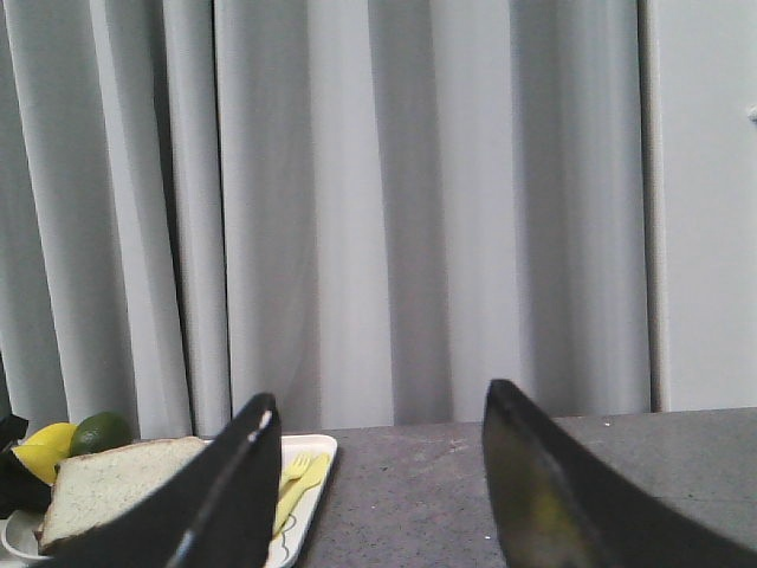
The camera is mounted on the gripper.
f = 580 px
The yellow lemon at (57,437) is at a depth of 69.1cm.
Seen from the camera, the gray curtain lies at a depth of 76.3cm.
